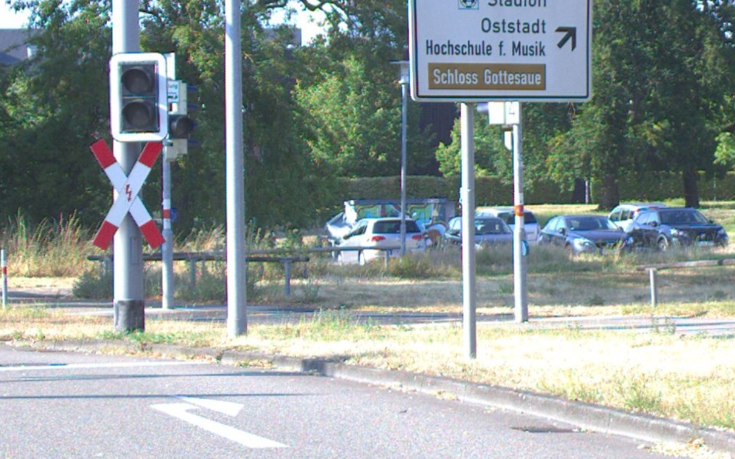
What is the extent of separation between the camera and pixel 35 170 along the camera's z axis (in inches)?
2426

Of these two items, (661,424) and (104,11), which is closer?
(661,424)

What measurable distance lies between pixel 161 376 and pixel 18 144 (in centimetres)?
3670

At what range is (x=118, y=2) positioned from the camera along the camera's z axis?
56269 mm

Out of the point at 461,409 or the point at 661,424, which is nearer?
the point at 661,424

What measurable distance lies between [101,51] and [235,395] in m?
37.1

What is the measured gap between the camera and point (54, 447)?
54.4ft

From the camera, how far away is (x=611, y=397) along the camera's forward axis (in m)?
18.7

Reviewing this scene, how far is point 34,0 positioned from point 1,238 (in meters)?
8.02

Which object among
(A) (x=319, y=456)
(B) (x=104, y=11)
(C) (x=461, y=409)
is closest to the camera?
(A) (x=319, y=456)

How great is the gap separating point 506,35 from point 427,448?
7.59 metres

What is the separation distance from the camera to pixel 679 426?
54.7 ft

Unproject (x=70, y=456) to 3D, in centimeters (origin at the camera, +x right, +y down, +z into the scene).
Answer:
(-178, 135, 1601)

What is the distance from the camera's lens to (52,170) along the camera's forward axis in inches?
2408

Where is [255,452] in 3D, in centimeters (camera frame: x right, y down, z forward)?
(-68, 134, 1605)

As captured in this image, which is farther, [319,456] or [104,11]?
[104,11]

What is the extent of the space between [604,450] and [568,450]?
22 cm

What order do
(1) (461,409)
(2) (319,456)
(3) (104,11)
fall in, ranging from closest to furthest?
1. (2) (319,456)
2. (1) (461,409)
3. (3) (104,11)

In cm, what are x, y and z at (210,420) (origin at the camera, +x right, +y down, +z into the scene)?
(-110, 133, 1860)

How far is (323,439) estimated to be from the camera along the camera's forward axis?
17244 millimetres

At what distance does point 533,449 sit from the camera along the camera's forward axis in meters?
16.4

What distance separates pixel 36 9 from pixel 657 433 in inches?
1644

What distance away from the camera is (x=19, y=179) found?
202 ft
